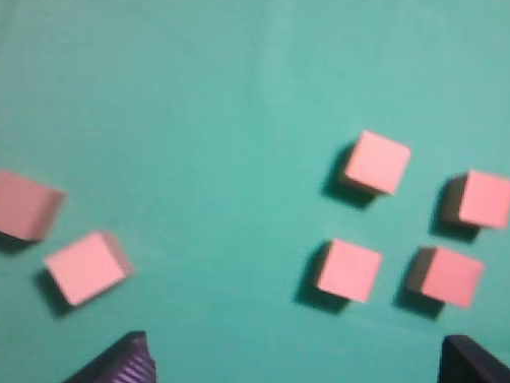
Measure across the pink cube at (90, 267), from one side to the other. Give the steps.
True size: about 3.0 cm
Edge pixels: (76, 242), (103, 291)
Size in pixels = sqrt((103 - 76)^2 + (291 - 242)^2) = 56 px
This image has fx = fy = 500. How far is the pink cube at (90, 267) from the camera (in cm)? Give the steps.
Depth = focal length * true size / size in pixels = 500 * 3.0 / 56 = 26.8 cm
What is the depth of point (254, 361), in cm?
30.3
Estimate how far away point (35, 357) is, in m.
0.288
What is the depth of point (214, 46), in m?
0.316
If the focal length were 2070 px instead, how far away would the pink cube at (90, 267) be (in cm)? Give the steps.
Depth = focal length * true size / size in pixels = 2070 * 3.0 / 56 = 110.9 cm
